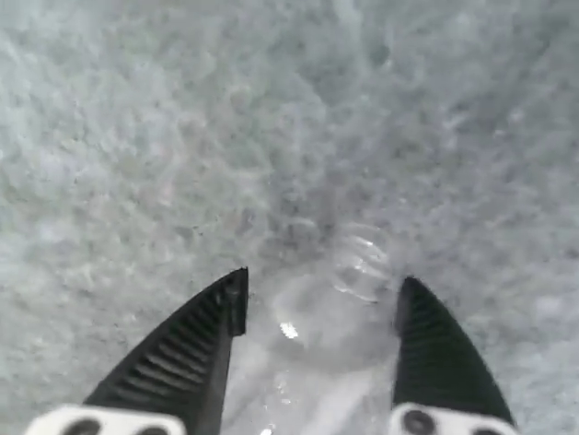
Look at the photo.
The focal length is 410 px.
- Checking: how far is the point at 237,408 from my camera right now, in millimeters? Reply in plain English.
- The point at 237,408 is at a depth of 164 millimeters.
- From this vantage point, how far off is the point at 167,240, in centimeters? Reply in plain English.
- The point at 167,240 is at a depth of 13.6 centimeters.
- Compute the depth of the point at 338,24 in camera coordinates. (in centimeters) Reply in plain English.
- From the lens, the point at 338,24 is about 10.4 centimeters away.
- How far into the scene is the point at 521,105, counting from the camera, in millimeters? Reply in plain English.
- From the viewpoint of this photo, the point at 521,105 is 110 millimeters away.
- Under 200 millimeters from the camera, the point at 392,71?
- Yes.
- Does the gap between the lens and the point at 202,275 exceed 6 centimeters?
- Yes.
